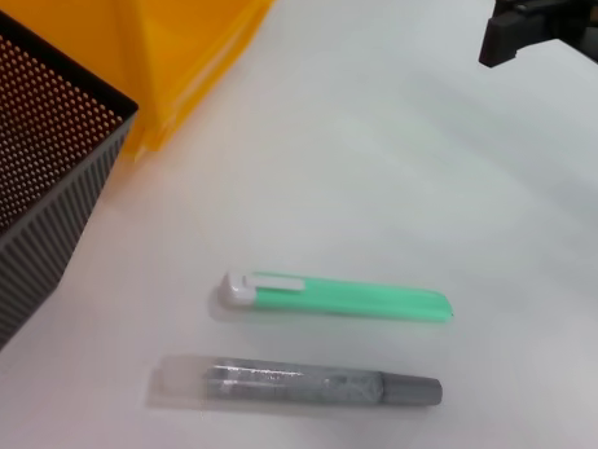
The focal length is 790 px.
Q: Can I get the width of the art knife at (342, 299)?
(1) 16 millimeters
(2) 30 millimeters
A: 1
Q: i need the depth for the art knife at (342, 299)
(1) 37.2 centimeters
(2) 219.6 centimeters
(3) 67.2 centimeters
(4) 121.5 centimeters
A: 1
